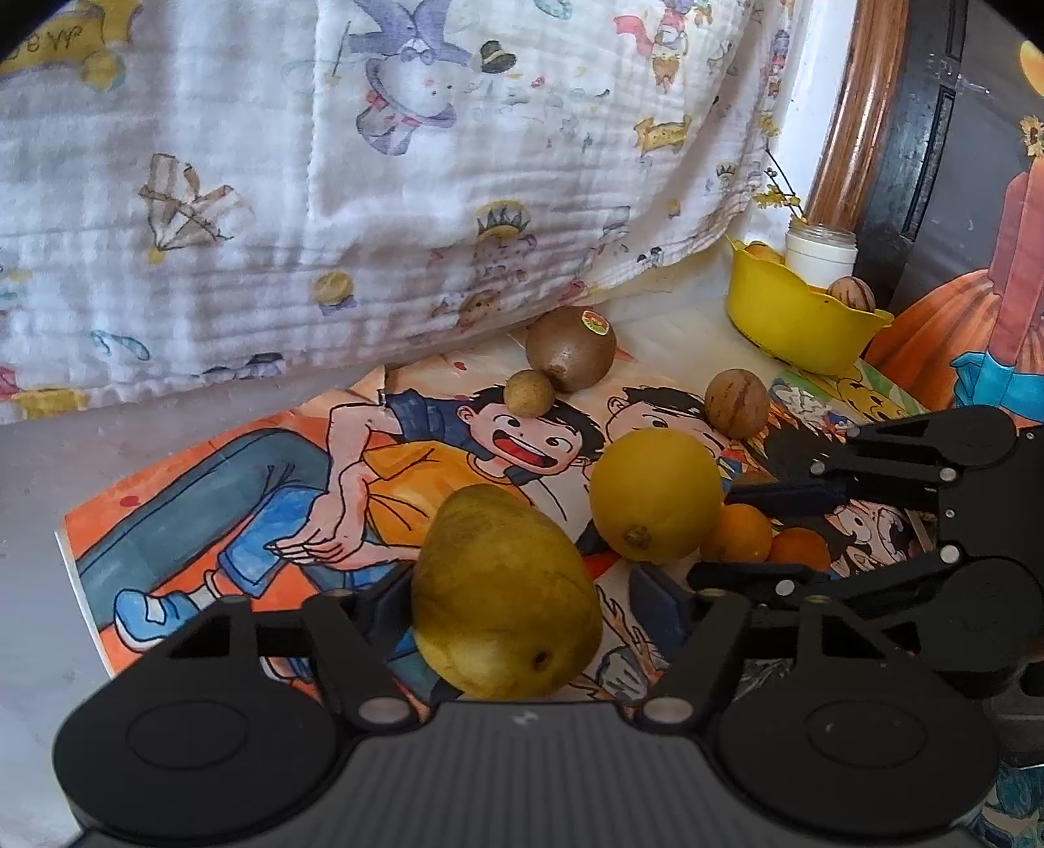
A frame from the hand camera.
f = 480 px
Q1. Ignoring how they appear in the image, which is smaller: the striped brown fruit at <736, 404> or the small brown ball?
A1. small brown ball

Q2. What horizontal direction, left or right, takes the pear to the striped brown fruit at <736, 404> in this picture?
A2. right

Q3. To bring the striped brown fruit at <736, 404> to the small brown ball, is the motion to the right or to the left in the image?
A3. left

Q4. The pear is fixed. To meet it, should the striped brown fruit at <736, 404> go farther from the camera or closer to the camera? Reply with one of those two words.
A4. closer

